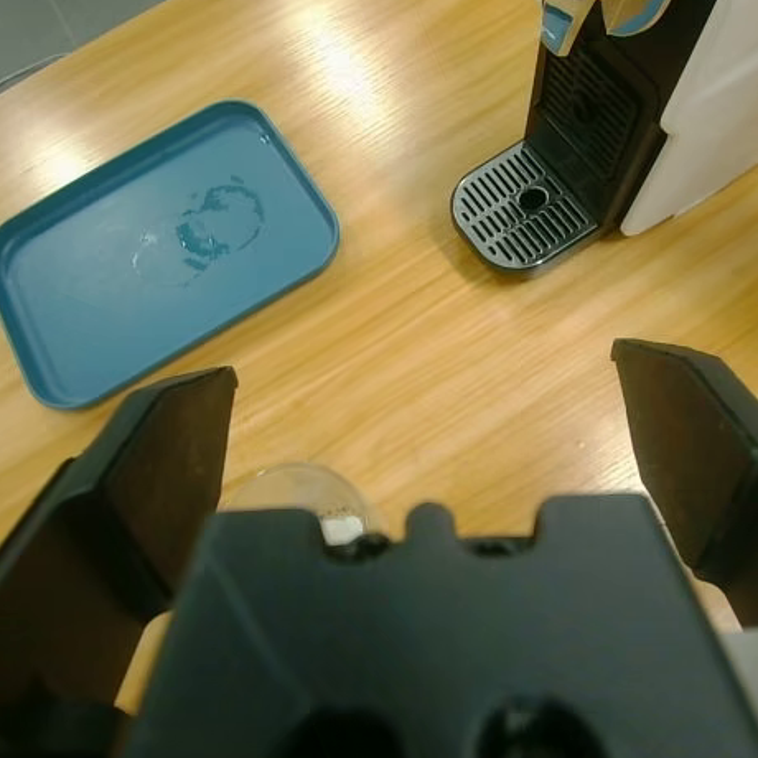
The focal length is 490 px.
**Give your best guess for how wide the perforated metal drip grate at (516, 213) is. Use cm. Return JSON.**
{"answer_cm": 7.3}

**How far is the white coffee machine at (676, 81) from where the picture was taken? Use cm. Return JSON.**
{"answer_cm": 21.0}

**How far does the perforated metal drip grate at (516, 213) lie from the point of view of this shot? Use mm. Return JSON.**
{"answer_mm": 325}

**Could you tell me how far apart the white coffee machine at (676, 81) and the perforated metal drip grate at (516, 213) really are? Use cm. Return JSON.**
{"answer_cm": 12.6}

